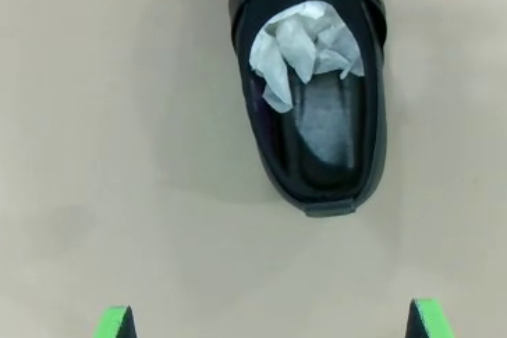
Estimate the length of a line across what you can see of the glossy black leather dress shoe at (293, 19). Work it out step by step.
Real span ≈ 7.8 cm
Endpoints: (232, 26), (383, 9)
Span in the image = √((383 - 232)² + (26 - 9)²) = 152 px
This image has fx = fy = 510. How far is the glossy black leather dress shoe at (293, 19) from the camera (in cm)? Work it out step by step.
Depth = focal length · real span / span in the image = 510 · 7.8 / 152 = 26.2 cm
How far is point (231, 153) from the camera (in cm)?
34.8
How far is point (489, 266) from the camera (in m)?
0.344
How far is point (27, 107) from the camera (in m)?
0.359
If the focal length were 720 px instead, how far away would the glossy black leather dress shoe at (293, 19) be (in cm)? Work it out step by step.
Depth = focal length · real span / span in the image = 720 · 7.8 / 152 = 36.9 cm
